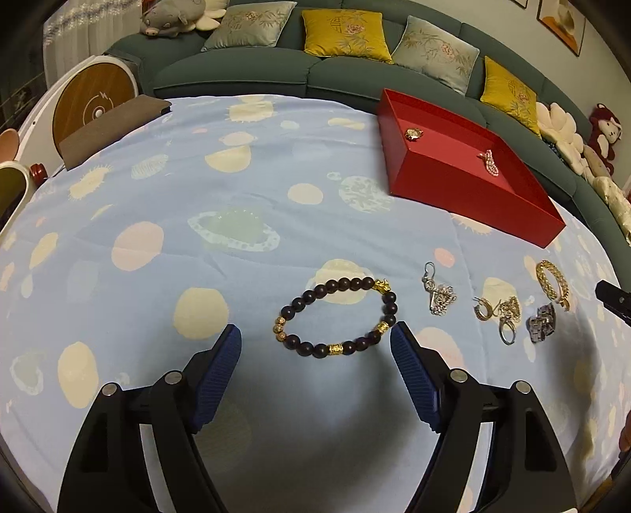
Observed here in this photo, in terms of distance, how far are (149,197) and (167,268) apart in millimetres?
88

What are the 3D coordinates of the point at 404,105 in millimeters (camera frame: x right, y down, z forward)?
(145, -264, 322)

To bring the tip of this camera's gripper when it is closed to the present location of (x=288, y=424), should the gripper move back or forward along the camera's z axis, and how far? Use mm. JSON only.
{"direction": "back", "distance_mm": 28}

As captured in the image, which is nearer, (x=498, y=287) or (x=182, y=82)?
(x=498, y=287)

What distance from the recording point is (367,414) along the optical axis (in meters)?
0.109

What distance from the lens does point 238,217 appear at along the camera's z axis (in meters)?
0.175

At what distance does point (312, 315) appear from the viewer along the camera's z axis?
13.8 cm

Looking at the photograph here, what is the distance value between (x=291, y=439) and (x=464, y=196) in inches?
9.23

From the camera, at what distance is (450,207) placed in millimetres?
208

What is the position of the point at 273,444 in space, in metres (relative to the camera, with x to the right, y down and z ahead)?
(-0.021, 0.088, 0.095)

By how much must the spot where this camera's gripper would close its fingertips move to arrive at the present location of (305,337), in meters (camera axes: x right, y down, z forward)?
(-0.006, 0.005, 0.000)

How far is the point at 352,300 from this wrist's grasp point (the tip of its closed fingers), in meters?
0.030

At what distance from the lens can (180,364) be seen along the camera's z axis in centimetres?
11.0

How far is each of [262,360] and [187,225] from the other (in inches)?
4.47

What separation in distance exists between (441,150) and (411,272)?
249 mm

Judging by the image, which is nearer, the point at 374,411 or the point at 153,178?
the point at 374,411

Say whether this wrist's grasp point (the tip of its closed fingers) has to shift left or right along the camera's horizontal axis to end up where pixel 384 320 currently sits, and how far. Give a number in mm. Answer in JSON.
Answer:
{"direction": "right", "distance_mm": 41}

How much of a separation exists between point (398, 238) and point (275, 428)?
6.16 inches

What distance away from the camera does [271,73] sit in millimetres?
667

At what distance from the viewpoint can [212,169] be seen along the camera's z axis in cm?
20.3

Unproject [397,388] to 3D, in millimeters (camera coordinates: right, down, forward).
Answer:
(45, 69, 119)

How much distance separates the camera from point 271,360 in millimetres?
121

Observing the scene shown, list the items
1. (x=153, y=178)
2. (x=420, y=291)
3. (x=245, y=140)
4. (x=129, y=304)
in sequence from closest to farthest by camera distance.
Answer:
(x=129, y=304)
(x=420, y=291)
(x=153, y=178)
(x=245, y=140)

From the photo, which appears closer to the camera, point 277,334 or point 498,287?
point 277,334

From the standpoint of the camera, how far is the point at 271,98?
317 millimetres

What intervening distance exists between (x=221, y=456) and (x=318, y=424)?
0.053 meters

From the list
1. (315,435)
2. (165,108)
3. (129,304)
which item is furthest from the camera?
(165,108)
